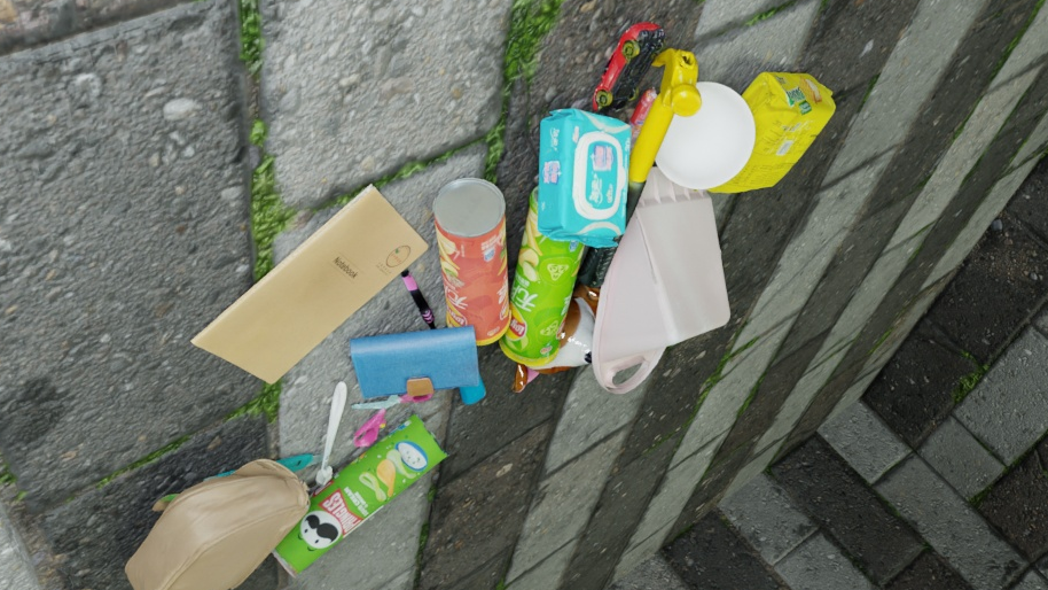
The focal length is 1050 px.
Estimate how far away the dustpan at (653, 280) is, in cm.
129.5
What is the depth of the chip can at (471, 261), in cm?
107.8
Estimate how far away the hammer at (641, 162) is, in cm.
110.6
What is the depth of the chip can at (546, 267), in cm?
116.3
